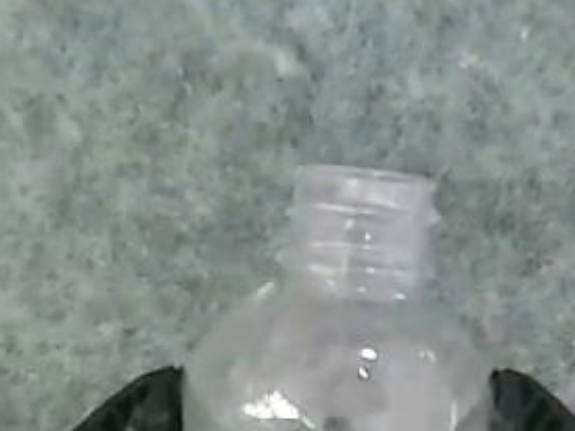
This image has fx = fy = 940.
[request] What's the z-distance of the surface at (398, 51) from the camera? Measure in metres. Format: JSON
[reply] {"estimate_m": 0.126}
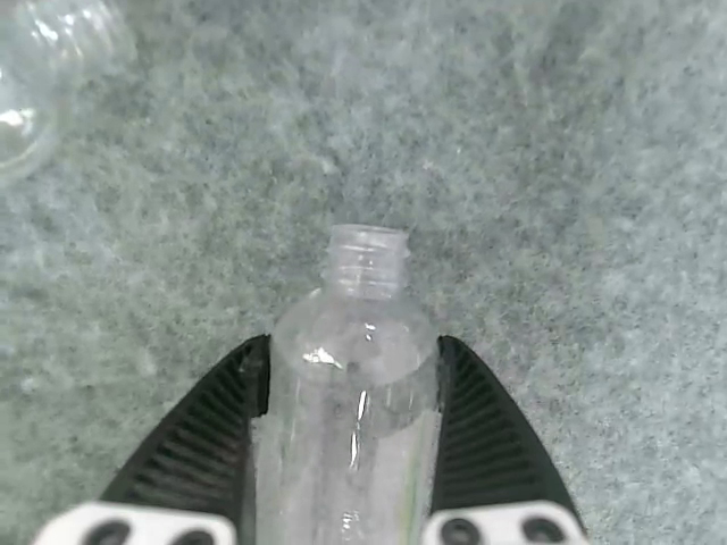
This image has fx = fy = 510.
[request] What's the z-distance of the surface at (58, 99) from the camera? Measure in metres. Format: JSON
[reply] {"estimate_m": 0.124}
